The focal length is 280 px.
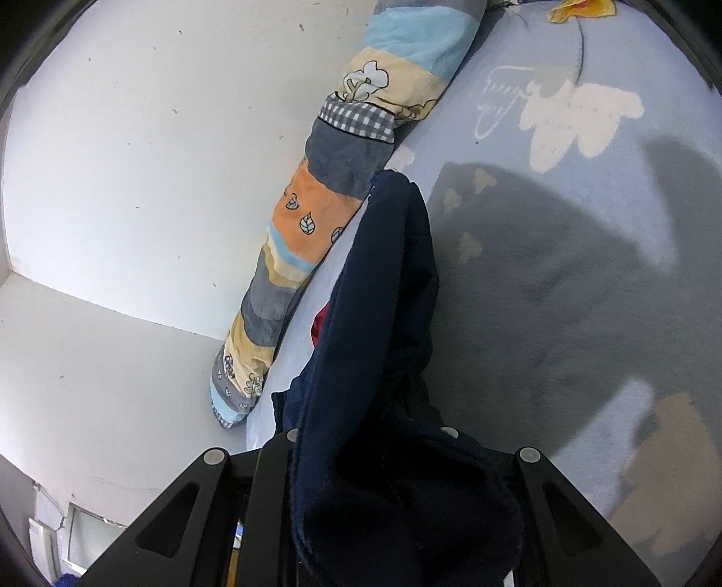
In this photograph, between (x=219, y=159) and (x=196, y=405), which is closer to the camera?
(x=219, y=159)

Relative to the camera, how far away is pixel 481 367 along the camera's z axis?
182mm

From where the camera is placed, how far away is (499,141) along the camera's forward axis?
20.8 centimetres

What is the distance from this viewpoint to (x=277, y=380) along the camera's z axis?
69.3 cm

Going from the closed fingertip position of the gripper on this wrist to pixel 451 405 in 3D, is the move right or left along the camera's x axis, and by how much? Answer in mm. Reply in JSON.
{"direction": "right", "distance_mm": 63}

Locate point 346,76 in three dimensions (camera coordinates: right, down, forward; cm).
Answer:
(-3.8, -40.7, 36.7)

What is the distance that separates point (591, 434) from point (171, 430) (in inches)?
50.05

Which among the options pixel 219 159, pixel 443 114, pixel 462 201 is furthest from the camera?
pixel 219 159

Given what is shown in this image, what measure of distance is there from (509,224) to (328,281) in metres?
0.382

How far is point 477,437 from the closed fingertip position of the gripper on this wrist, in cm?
9.8

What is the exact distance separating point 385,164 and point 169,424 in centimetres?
120.4

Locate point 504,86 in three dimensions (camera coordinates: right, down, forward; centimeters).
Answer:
(15.2, -24.4, 20.7)

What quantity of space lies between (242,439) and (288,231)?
94.2 centimetres

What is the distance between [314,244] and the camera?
1.745 ft

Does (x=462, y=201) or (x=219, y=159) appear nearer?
(x=462, y=201)

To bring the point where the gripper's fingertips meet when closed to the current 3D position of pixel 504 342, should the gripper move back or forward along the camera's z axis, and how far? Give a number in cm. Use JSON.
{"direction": "forward", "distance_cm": 4.2}

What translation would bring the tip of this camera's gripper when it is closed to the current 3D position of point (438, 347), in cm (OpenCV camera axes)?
(5.8, -0.3, 9.7)

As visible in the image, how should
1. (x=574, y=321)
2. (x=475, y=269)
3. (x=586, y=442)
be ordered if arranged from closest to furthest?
1. (x=586, y=442)
2. (x=574, y=321)
3. (x=475, y=269)

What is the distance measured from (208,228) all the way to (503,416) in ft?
3.748

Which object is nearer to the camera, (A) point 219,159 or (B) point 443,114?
(B) point 443,114

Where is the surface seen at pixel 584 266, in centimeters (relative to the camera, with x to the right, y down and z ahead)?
(12.9, -2.4, 12.7)

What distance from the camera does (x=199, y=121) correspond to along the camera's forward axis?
26.28 inches

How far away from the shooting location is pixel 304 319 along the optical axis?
1.985ft

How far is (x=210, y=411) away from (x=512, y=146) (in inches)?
51.73

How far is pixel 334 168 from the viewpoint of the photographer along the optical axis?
435mm

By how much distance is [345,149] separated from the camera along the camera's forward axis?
40.3cm

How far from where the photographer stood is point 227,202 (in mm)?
907
